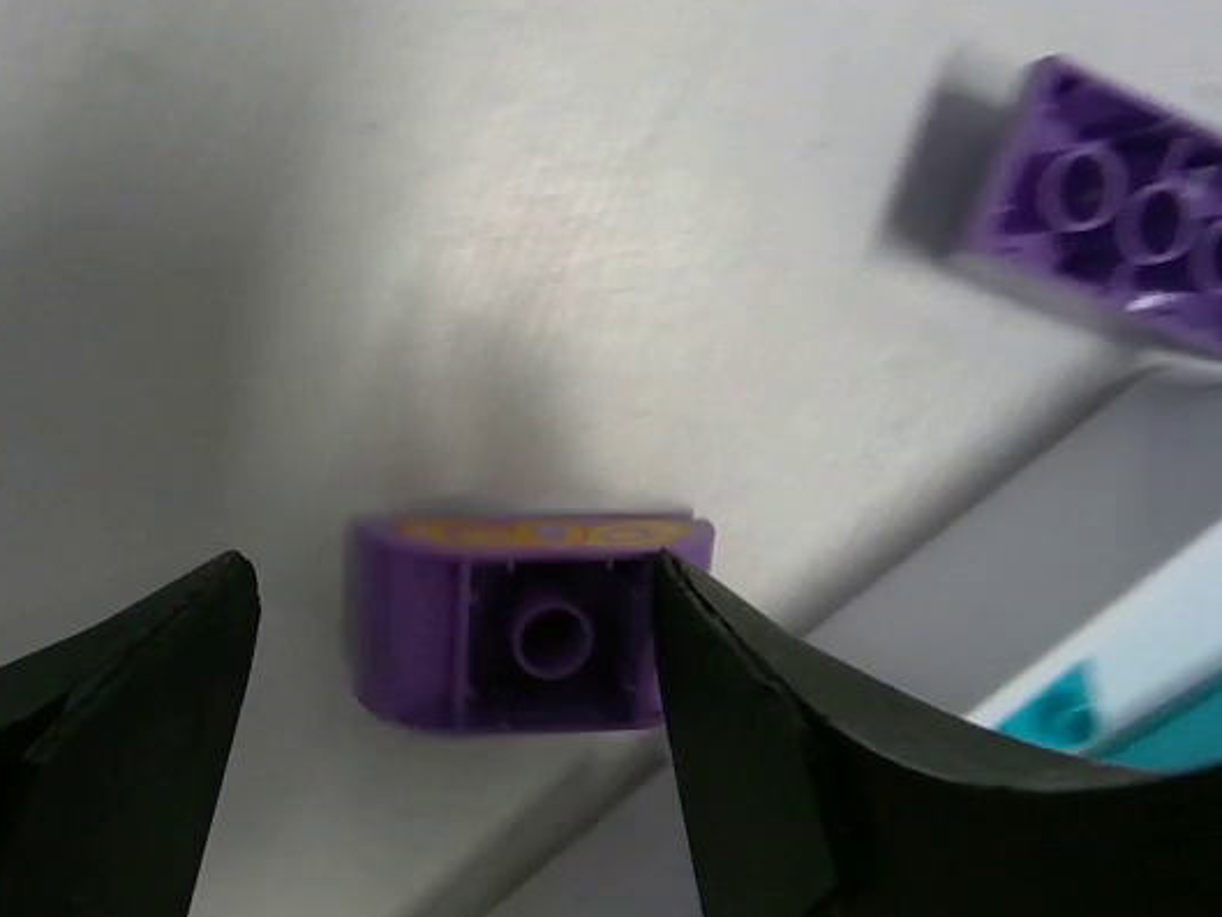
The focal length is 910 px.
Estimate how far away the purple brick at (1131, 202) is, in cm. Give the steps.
True size: about 3.1 cm
Opposite edges: (1090, 298), (1171, 112)
Size in pixels = sqrt((1171 - 1090)^2 + (298 - 112)^2) = 203 px
Depth = focal length * true size / size in pixels = 910 * 3.1 / 203 = 13.9 cm
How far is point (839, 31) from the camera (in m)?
0.15
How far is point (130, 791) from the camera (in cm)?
9.8
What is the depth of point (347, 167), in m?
0.15
